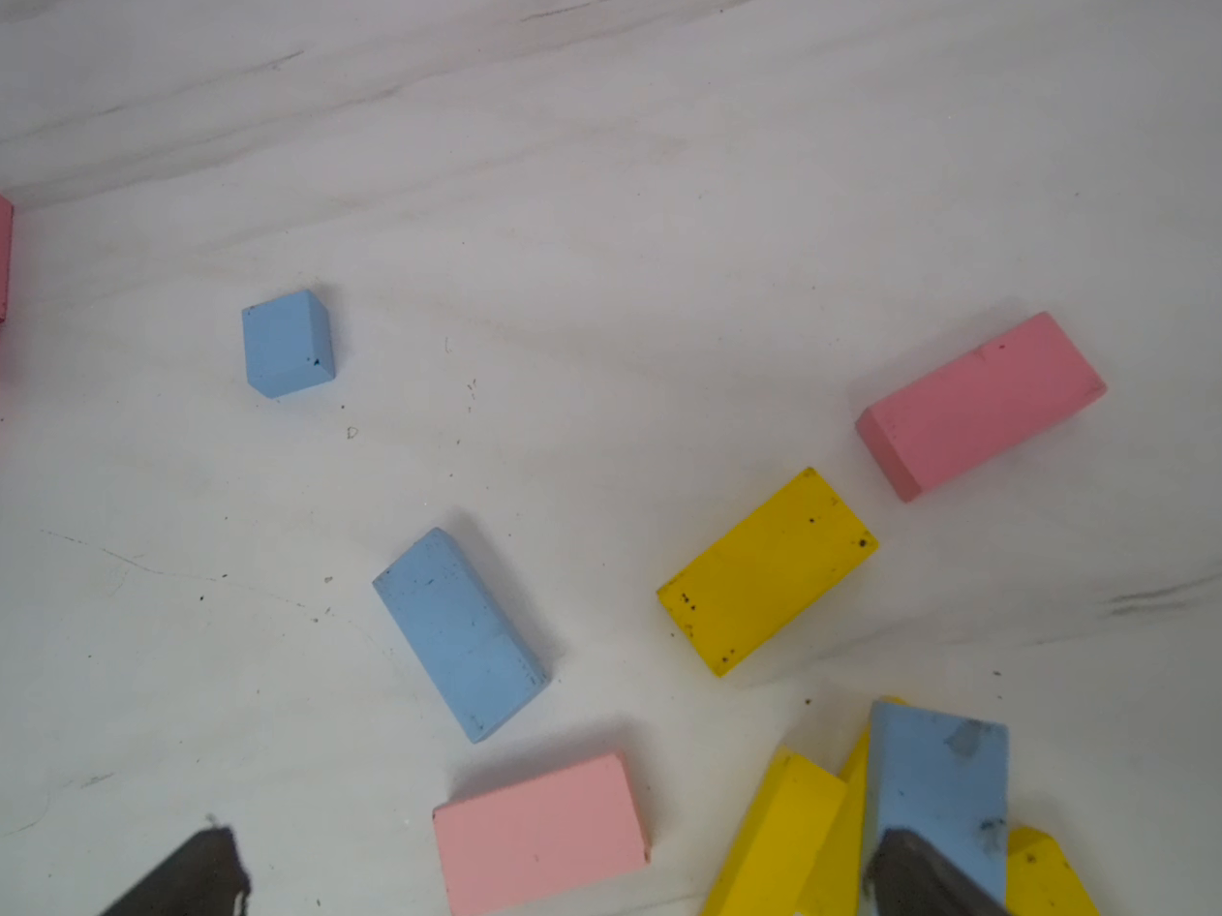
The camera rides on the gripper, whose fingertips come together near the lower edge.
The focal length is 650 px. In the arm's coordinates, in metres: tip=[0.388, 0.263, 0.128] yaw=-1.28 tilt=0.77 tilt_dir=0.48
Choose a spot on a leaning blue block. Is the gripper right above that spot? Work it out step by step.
Leaning blue block: at (938, 804)
Spot straight below the gripper: (612, 797)
Offset right in the picture ≈ 0.083 m
Offset up in the picture ≈ 0.001 m
Picture right, in the arm's axes = (cos(yaw), sin(yaw)) = (cos(-1.28), sin(-1.28)) = (0.287, -0.958)
Picture up, in the arm's axes = (-sin(yaw), cos(yaw)) = (0.958, 0.287)
Move = offset right × picture right + offset up × picture up = 0.083 × (0.287, -0.958) + 0.001 × (0.958, 0.287) = (0.025, -0.079) m
New position = tip + move = (0.388, 0.263) + (0.025, -0.079) = (0.413, 0.184) m
Distance to move = √(0.025² + (-0.079)²) = 0.083 m
Lined up (within 0.02 m)? 0.083 ≥ 0.02, so no
